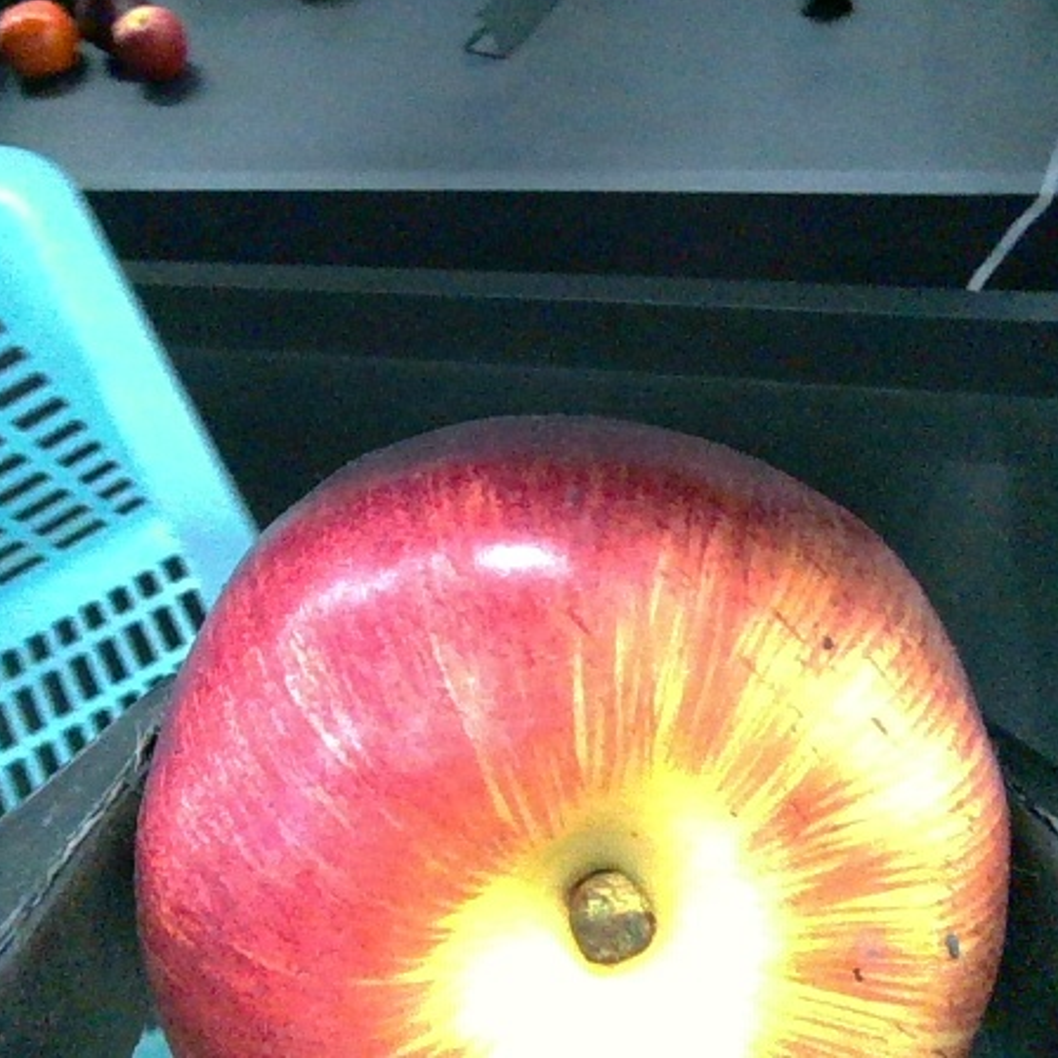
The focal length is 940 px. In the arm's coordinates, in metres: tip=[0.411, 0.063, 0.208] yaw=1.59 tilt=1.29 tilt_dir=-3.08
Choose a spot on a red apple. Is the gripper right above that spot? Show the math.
Red apple: pixel (579, 752)
Going straight down, the gripper lands at: (549, 713)
Gap right in the picture ≈ 0.003 m
Gap up in the picture ≈ -0.023 m
Picture right, in the arm's axes = (cos(yaw), sin(yaw)) = (cos(1.59), sin(1.59)) = (-0.019, 1.000)
Picture up, in the arm's axes = (-sin(yaw), cos(yaw)) = (-1.000, -0.019)
Move = gap right * picture right + gap up * picture up = 0.003 * (-0.019, 1.000) + (-0.023) * (-1.000, -0.019) = (0.023, 0.003) m
Target = tip + move = (0.411, 0.063) + (0.023, 0.003) = (0.434, 0.066) m
Length of the move = sqrt(0.023^2 + 0.003^2) = 0.023 m
Lined up (within 0.02 m)? 0.023 >= 0.02, so no
